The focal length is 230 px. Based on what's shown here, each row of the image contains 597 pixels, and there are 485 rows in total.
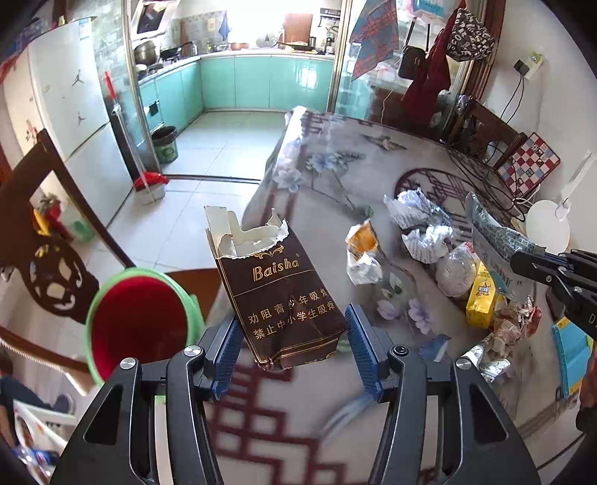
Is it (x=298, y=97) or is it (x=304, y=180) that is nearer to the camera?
(x=304, y=180)

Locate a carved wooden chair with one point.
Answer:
[56, 261]

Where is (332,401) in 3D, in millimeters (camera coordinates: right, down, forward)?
(40, 164, 197)

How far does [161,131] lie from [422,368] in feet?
7.107

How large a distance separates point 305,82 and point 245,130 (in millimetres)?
883

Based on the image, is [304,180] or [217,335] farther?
[304,180]

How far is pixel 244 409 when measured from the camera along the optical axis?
0.186 metres

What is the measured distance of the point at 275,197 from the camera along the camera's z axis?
370 mm

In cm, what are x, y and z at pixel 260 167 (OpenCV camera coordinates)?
(-25.3, -58.7, 164.4)

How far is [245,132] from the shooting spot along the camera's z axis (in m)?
2.019

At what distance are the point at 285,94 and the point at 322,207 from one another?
2.456 m

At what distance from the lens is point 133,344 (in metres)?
0.381

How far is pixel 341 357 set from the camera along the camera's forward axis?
22.8 cm

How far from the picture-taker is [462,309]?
0.879 ft

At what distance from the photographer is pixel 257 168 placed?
1.635 meters

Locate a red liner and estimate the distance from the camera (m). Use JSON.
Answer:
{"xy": [137, 320], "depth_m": 0.398}

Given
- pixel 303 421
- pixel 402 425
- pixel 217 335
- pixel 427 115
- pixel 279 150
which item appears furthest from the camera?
pixel 427 115

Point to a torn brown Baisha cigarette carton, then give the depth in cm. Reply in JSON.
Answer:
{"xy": [276, 283], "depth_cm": 10.8}

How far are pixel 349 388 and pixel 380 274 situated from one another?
0.142 m

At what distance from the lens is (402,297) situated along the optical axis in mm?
277
